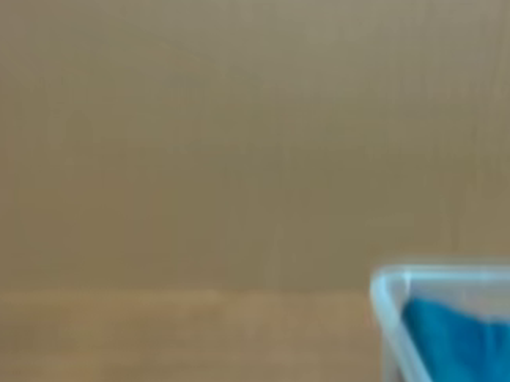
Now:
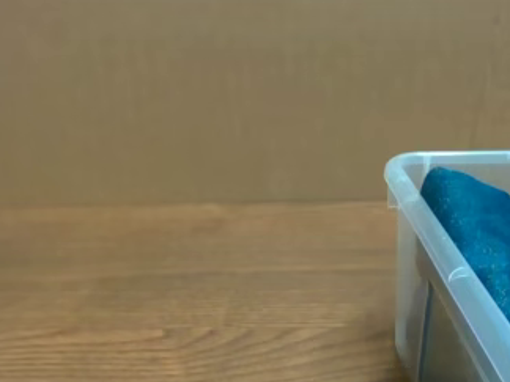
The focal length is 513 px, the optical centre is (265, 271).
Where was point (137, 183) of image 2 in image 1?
[141, 271]
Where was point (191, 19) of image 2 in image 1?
[199, 130]
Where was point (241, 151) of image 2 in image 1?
[240, 246]
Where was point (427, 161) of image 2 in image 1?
[407, 282]
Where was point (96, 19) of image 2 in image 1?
[113, 127]
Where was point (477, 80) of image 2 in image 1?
[457, 190]
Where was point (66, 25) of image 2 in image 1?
[86, 131]
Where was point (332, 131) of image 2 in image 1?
[325, 230]
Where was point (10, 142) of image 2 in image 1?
[24, 230]
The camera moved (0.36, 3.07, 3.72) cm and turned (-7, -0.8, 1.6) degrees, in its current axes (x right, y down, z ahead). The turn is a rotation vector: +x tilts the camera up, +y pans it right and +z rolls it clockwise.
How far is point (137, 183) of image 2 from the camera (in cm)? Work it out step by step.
Match in image 1: (141, 271)
Lens distortion: small
With the camera's turn undone = (141, 271) rotated by (7, 0.8, -1.6) degrees = (147, 212)
Disparity in y = 212 − 183 = 29 px
Pixels from centre = 212 − 271 = -59 px
Depth = (focal length × move down − pixels from centre × move ahead) / disparity = (513 × 3.07 − (-59) × 3.72) / 29 = (1574.91 − (-219.48)) / 29 = 1794.39 / 29 = 61.9 cm
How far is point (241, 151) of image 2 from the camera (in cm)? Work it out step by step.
Match in image 1: (240, 246)
Lens distortion: small
With the camera's turn undone = (240, 246) rotated by (7, 0.8, -1.6) degrees = (245, 183)
Disparity in y = 183 − 151 = 32 px
Pixels from centre = 183 − 271 = -88 px
Depth = (focal length × move down − pixels from centre × move ahead) / disparity = (513 × 3.07 − (-88) × 3.72) / 32 = (1574.91 − (-327.36)) / 32 = 1902.27 / 32 = 59.4 cm
